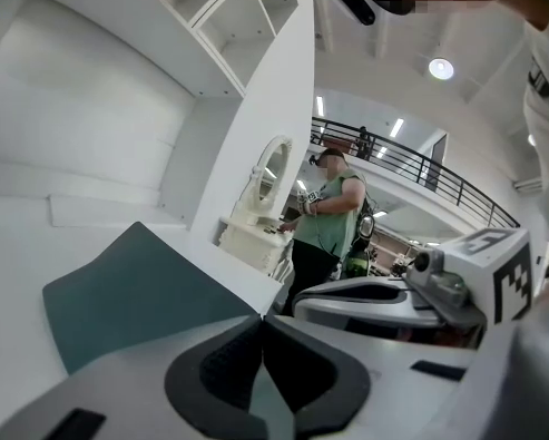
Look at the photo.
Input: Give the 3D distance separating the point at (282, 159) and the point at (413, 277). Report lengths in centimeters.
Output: 169.9 cm
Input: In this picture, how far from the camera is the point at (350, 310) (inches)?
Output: 3.8 in
